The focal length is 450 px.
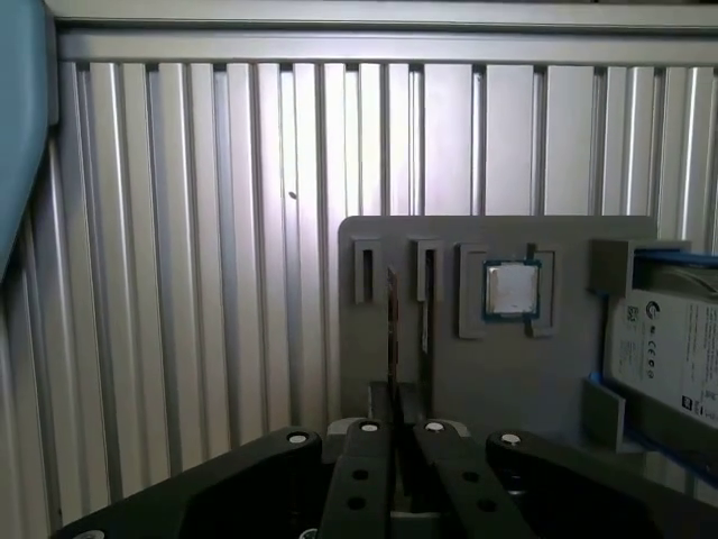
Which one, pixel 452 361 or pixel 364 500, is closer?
pixel 364 500

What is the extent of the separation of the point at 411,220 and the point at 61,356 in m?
0.234

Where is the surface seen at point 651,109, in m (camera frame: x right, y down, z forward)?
(0.187, -0.106, 0.282)

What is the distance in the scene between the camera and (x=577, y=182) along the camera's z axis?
0.283 m

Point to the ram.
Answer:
(392, 326)

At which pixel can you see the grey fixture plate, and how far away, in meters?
[505, 381], 0.286 meters

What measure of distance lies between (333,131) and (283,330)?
0.419 feet

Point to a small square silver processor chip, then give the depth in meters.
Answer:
[512,291], 0.269 meters

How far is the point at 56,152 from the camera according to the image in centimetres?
26.2

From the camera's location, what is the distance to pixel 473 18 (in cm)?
26.7

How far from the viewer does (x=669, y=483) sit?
1.022 feet

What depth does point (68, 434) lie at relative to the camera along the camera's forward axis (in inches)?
11.03

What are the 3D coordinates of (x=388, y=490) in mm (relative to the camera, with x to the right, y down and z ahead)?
(6, 42, 87)

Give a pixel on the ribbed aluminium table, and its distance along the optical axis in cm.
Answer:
[201, 247], 27.4 cm

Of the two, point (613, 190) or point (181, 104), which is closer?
point (181, 104)

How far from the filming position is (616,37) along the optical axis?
0.276 m

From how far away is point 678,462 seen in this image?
0.227 meters

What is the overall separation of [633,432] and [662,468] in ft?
0.287

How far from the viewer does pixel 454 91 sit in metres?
0.273

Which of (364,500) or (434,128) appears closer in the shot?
(364,500)

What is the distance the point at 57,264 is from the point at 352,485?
10.38 inches
